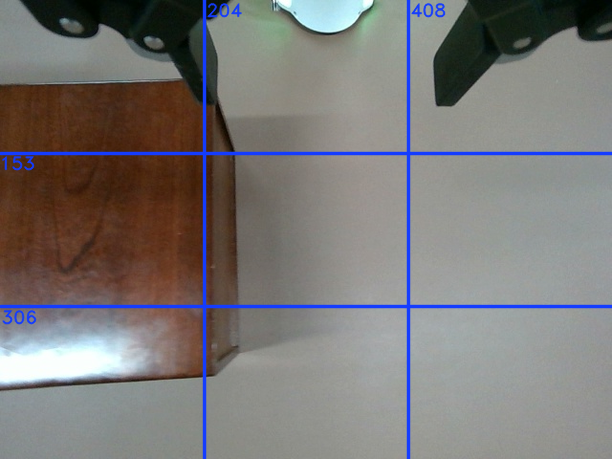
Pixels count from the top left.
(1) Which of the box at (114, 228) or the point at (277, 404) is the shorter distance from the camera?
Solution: box at (114, 228)
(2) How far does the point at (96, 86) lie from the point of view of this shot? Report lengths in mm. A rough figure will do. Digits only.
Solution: 444
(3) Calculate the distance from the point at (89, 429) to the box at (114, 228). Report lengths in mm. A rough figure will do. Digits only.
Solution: 357
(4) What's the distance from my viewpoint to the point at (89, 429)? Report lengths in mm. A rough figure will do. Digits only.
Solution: 554
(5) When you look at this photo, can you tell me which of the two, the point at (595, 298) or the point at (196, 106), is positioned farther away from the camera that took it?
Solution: point at (595, 298)
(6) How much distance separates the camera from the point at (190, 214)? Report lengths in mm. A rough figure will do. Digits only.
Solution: 416
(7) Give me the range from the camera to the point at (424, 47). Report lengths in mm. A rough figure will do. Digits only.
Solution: 724
